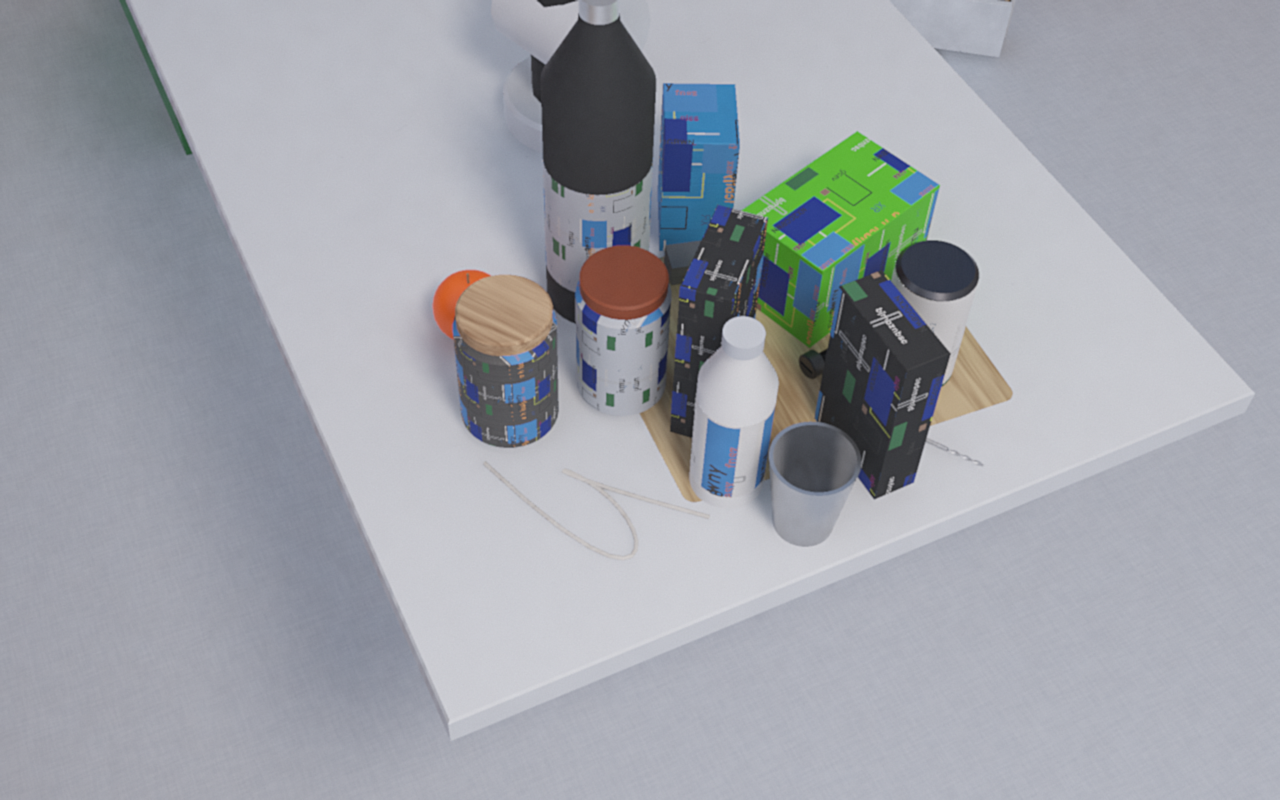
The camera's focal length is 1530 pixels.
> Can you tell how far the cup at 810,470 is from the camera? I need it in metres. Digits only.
1.18
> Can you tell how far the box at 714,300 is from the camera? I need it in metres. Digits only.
1.11
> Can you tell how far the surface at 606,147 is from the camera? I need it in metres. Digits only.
1.15
